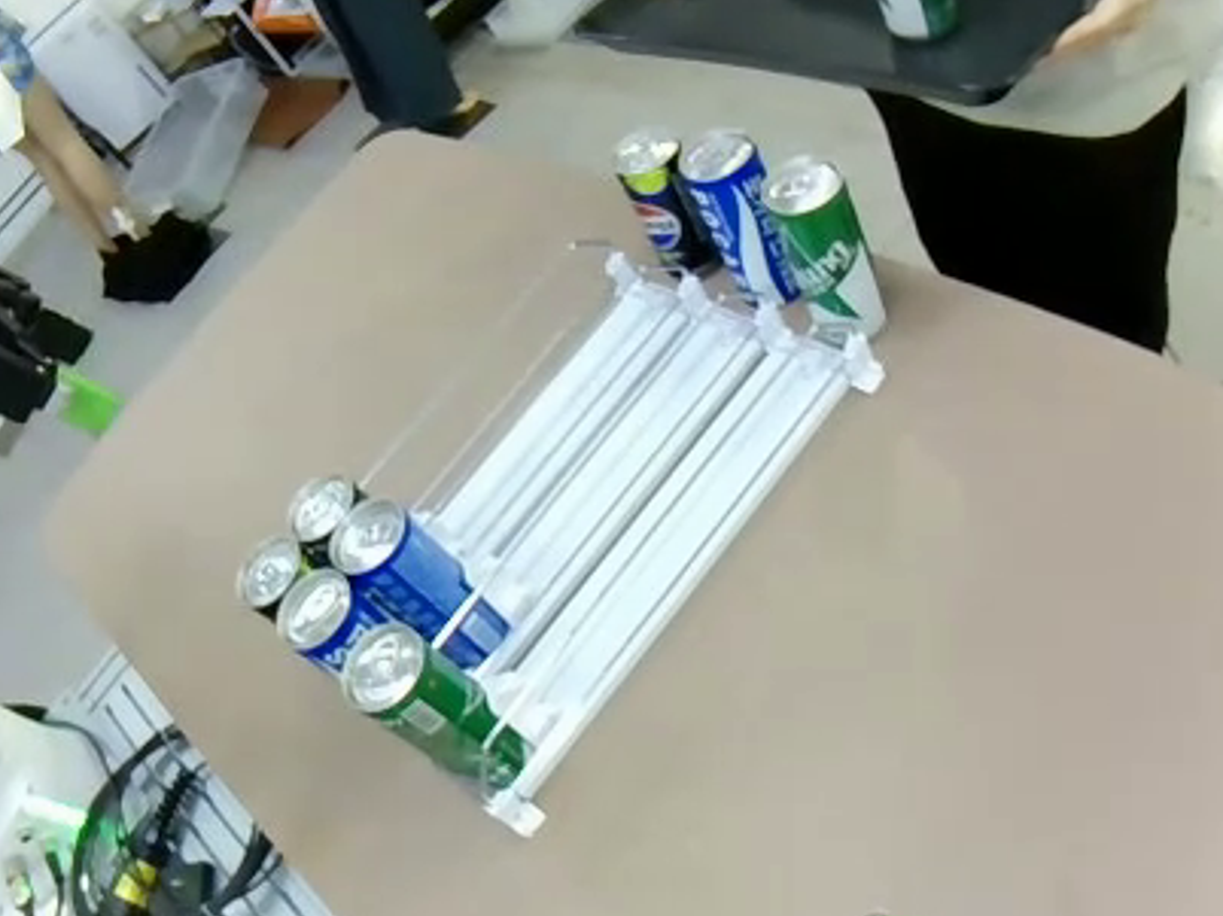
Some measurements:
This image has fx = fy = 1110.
1. To get rid of the green can at (x=403, y=683) with a single half-width crop, which side should I cut away, right or left?
Left.
2. If the camera had to face away from the green can at (x=403, y=683), which way would it rotate, right or left?
Right.
